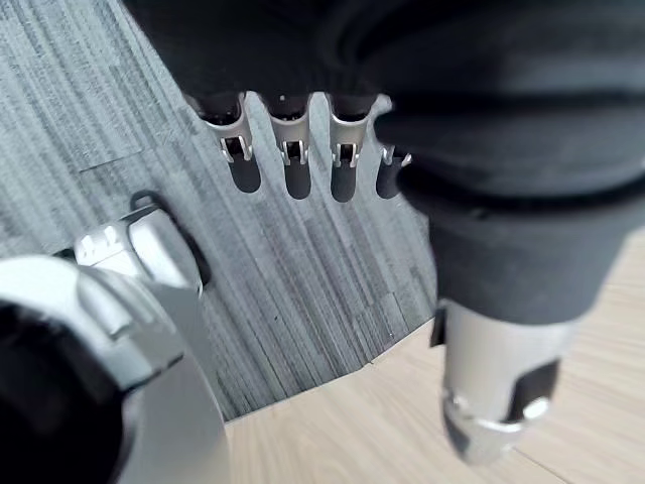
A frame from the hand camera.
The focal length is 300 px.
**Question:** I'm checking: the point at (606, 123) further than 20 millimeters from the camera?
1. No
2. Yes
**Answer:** 2.

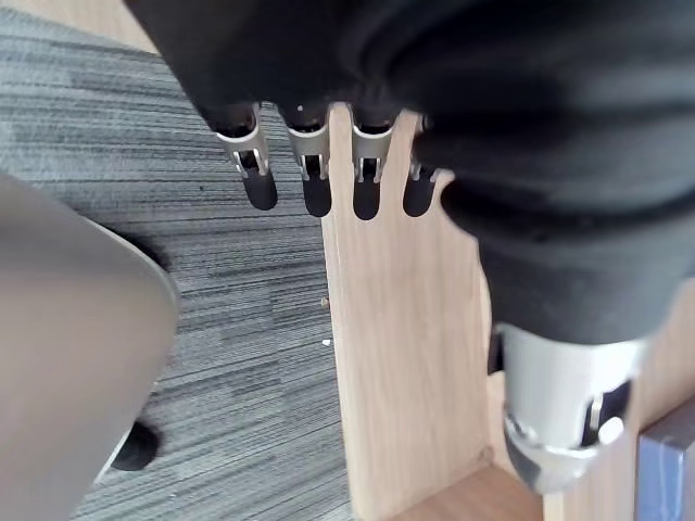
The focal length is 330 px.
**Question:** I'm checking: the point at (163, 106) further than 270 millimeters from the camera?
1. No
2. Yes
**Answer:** 2.

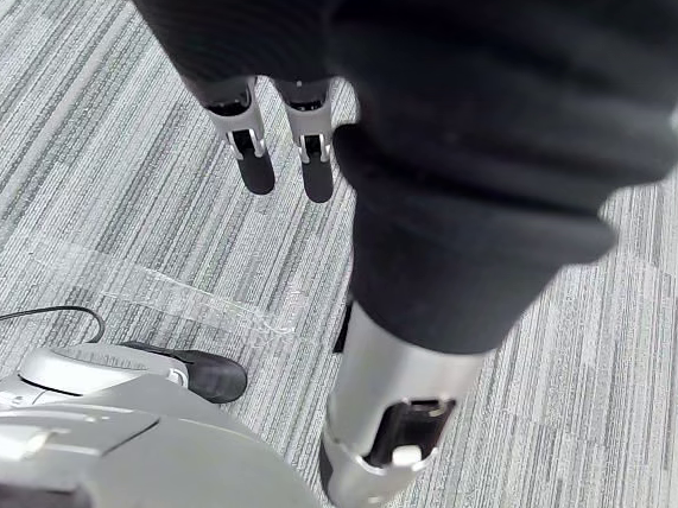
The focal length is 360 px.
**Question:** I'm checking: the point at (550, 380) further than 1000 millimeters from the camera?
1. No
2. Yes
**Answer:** 1.

